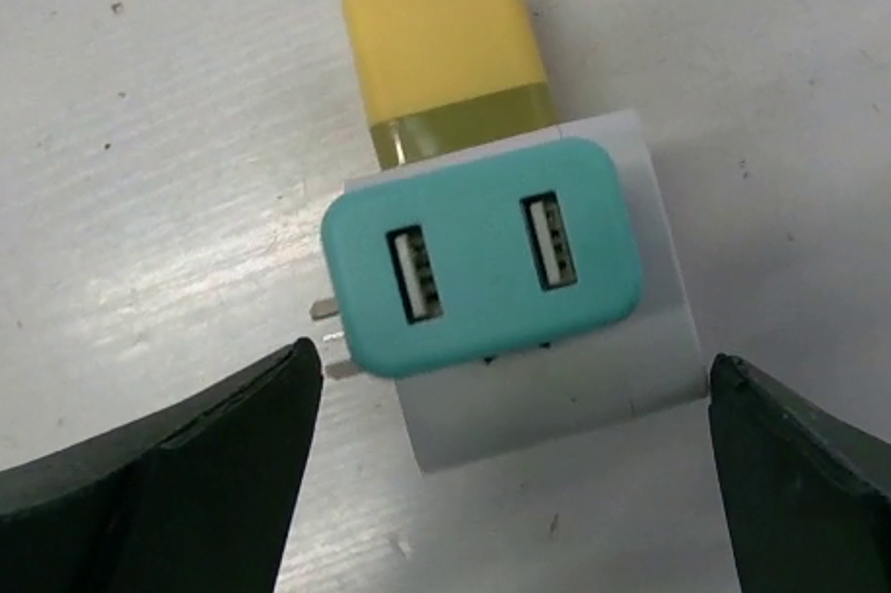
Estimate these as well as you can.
- Suppose a cable pulls the yellow plug and the teal two-slot adapter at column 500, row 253 toward the lens at the same speed. Does the yellow plug arrive first?
A. yes
B. no
- B
- With one ping from a sonar on the camera, would it pick up the echo off the teal two-slot adapter after the one off the yellow plug?
A. yes
B. no
- B
